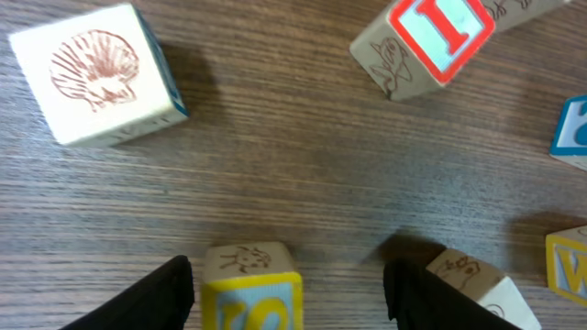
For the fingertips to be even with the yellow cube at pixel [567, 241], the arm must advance four centimetres.
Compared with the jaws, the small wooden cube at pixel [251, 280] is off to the left.
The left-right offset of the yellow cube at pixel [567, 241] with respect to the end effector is thirteen centimetres right.
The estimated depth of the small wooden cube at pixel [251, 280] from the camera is nine centimetres.
